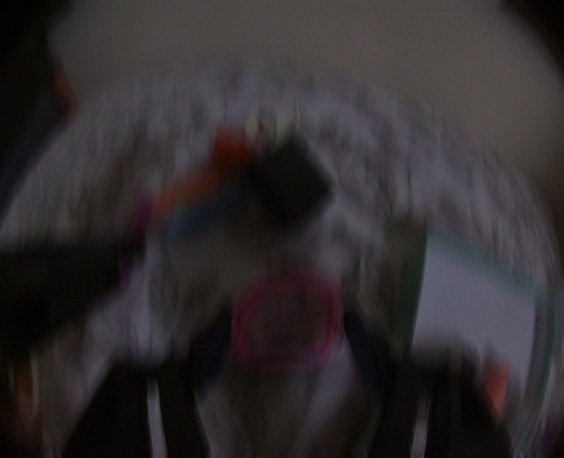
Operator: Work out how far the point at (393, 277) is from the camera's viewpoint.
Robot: about 13.4cm
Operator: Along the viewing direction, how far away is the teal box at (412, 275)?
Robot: about 11.5cm
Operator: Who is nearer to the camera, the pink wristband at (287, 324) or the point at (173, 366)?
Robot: the point at (173, 366)
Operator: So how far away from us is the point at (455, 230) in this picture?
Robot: about 14.9cm
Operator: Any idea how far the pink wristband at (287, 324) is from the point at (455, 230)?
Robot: about 16.4cm
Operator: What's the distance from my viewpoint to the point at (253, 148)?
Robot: about 13.3cm
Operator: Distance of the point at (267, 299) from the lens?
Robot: about 12.9cm
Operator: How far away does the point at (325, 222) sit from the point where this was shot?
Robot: about 15.1cm
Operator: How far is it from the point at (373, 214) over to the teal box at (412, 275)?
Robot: about 5.8cm
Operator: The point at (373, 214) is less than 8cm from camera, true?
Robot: no
